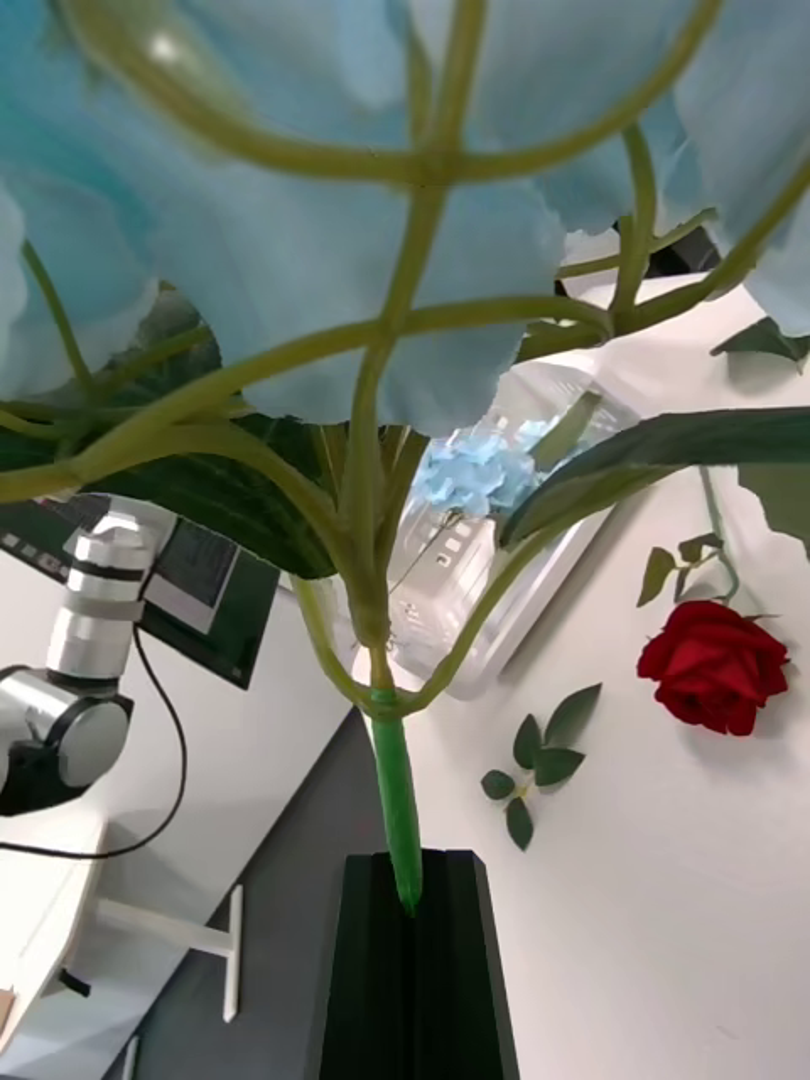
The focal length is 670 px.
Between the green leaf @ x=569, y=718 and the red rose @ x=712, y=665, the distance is 20 centimeters.
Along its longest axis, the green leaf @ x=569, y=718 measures 6 centimeters.
